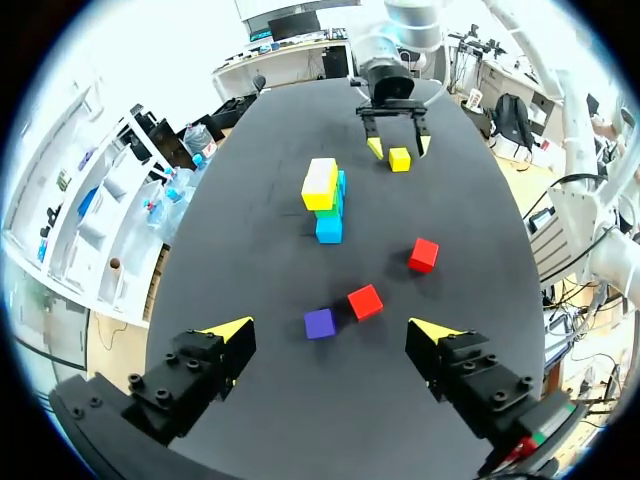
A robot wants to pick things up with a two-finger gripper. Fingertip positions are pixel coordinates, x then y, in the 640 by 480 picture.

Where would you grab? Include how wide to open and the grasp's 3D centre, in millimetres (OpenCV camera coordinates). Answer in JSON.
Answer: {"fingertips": [[345, 314], [384, 295]], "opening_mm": 52, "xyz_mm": [43, 73, 243]}

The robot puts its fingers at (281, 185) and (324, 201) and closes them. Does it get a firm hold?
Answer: No

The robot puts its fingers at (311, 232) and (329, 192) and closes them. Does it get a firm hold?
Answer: No

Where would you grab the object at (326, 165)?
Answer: [[298, 191], [351, 193]]

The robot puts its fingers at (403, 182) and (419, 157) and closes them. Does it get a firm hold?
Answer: No

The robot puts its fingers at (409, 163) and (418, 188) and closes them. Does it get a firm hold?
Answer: No

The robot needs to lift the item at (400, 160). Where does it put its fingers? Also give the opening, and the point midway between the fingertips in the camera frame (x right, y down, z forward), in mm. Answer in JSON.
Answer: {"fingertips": [[384, 164], [412, 163]], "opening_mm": 53, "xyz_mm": [122, -144, 340]}

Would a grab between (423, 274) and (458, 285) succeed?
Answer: No

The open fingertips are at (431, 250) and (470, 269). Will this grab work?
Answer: No

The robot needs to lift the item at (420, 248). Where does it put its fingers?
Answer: [[403, 252], [438, 265]]

